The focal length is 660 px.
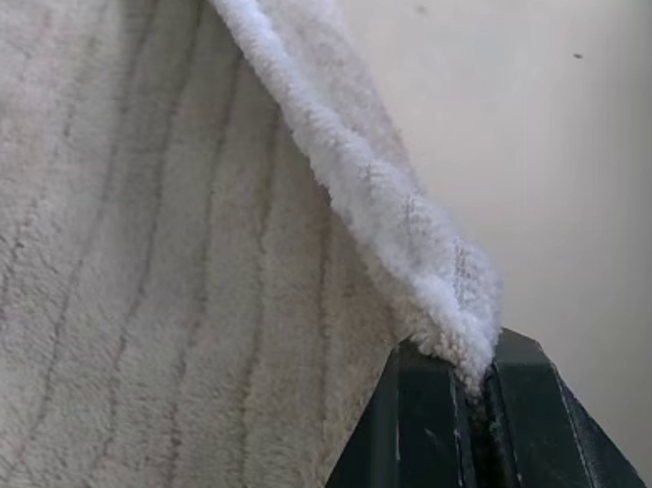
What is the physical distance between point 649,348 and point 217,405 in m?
0.12

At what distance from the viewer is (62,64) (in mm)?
154

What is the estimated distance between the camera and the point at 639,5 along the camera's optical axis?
27.1 centimetres

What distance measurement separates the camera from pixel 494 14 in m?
0.25

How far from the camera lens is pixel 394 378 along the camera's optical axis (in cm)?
7.2

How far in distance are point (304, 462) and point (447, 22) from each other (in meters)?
0.19

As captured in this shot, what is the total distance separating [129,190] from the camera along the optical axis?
13.5 centimetres

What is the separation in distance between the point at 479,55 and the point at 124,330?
16.4 cm

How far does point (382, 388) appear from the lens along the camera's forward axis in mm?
71

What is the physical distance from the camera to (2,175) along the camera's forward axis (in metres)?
0.13

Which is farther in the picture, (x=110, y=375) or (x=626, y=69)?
(x=626, y=69)

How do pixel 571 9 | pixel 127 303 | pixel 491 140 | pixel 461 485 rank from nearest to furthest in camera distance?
1. pixel 461 485
2. pixel 127 303
3. pixel 491 140
4. pixel 571 9

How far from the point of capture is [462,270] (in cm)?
8.4

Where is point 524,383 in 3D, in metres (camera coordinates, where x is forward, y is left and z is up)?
(0.071, -0.022, -0.016)

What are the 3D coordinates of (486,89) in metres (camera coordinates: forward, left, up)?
(0.217, -0.053, 0.051)

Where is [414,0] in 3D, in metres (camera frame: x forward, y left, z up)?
(0.241, -0.032, 0.088)

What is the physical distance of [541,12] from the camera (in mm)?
253

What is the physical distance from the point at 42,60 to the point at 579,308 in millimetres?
140

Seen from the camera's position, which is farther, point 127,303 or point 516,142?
point 516,142

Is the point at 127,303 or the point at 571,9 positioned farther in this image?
the point at 571,9

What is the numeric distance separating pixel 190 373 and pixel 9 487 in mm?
29

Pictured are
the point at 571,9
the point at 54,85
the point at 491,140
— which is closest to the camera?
the point at 54,85

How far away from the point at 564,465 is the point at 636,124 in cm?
19.1
